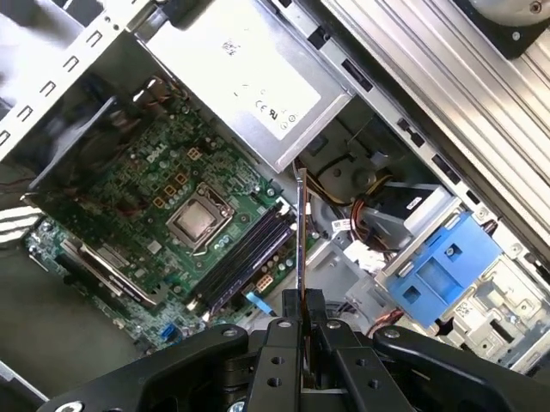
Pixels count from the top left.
Prompt: Quick question, how long is the blue drive bracket @ (457, 253)? No need to be exact. Say it as you would aloud.
Response: Eight centimetres

Prompt: Is the breadth of the processor socket @ (204, 214) smaller than 10 centimetres? Yes or no?
Response: Yes

Prompt: Do you know how wide the blue drive bracket @ (457, 253) is? No need to be exact. Say it as you would aloud.
Response: Four centimetres

